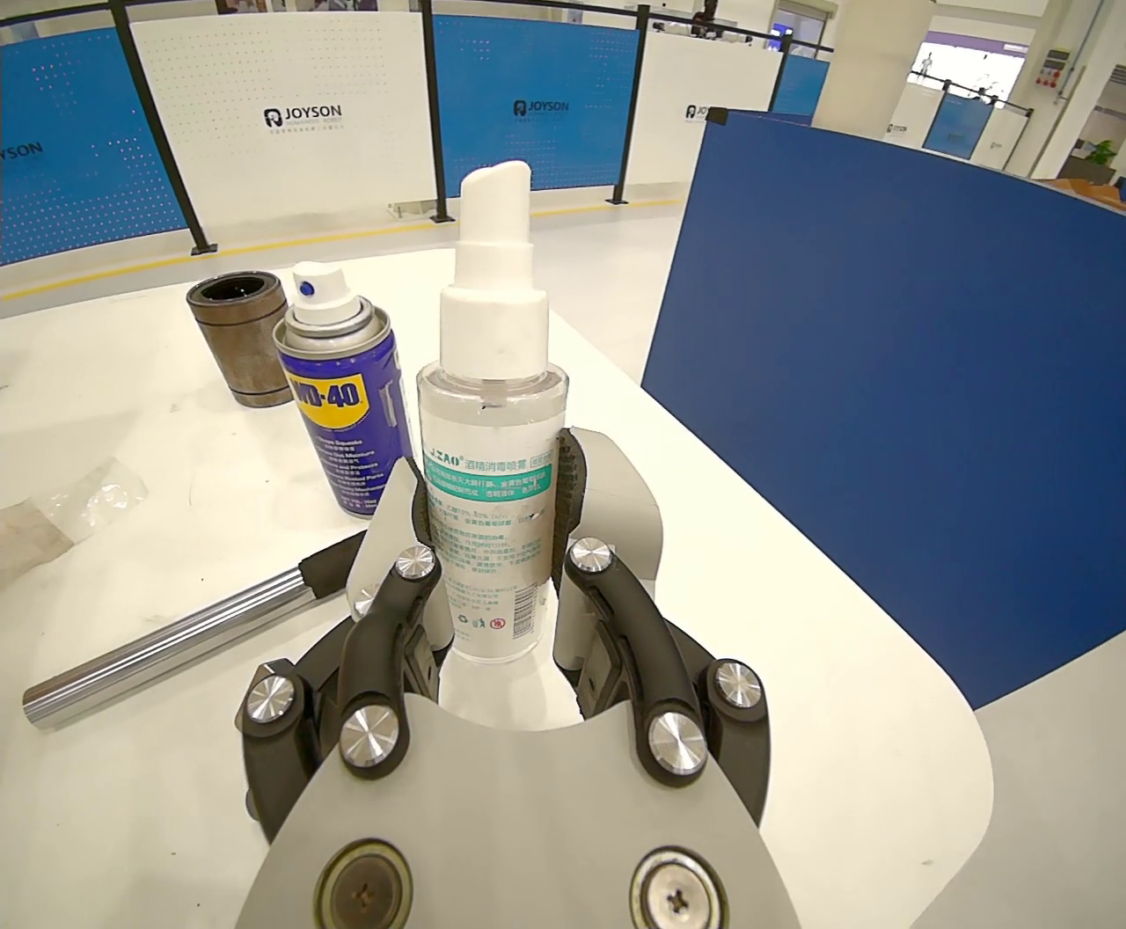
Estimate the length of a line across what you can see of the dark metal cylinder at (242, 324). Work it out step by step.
True size ≈ 8.4 cm
Opposite edges: (229, 274), (265, 407)
Size in pixels = √((265 − 229)² + (407 − 274)²) = 138 px
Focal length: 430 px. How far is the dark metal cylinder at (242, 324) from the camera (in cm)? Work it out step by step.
Distance from the camera = focal length × true size ÷ size in pixels = 430 × 8.4 ÷ 138 = 26.2 cm
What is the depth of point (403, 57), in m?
2.033
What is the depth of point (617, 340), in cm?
166.1
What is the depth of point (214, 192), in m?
2.025
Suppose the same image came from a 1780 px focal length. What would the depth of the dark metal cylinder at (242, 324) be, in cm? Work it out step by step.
Distance from the camera = focal length × true size ÷ size in pixels = 1780 × 8.4 ÷ 138 = 108.3 cm
